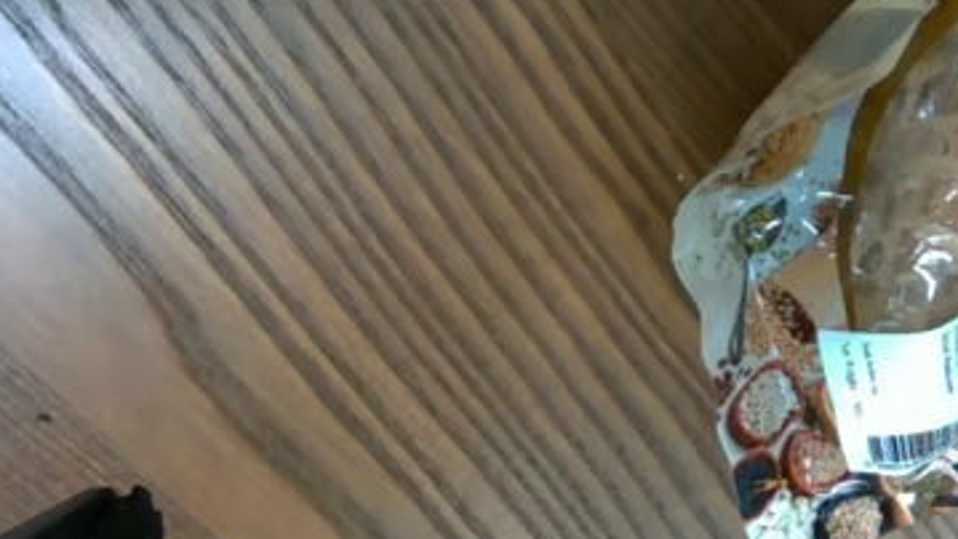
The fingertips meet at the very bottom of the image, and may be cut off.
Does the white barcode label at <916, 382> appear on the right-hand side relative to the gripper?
Yes.

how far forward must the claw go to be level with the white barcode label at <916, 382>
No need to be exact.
7cm.

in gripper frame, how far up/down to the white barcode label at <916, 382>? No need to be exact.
Down: 3cm.

